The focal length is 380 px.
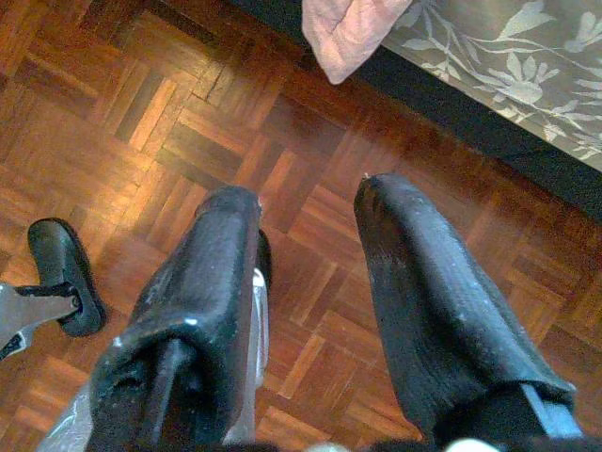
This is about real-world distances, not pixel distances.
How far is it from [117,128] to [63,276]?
26.2 centimetres

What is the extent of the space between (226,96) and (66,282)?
408 mm

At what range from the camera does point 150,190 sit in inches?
25.42

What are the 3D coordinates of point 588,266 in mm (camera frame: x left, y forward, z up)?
(-563, 715, -85)

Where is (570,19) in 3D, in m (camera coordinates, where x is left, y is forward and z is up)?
(-0.239, 0.324, 0.177)

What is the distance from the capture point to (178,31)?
62.0 cm

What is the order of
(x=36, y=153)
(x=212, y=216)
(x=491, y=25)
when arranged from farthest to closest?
(x=36, y=153), (x=491, y=25), (x=212, y=216)

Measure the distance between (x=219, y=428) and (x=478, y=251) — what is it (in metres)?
0.726

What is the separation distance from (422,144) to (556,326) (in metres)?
0.449

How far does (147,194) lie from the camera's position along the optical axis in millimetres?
646

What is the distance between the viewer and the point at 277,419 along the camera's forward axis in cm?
70.6

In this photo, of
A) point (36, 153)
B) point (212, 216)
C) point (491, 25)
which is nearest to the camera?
point (212, 216)

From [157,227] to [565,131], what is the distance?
0.618 metres

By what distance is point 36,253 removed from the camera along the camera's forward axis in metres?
0.625

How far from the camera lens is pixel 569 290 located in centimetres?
72.0

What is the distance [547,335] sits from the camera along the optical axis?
72.7 centimetres

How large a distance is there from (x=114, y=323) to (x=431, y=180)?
2.019 feet

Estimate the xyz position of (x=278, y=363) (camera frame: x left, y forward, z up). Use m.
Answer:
(0.033, 0.700, -0.263)

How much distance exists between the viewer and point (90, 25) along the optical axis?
0.613 meters

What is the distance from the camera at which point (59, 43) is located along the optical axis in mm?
614

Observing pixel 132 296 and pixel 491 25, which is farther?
pixel 132 296
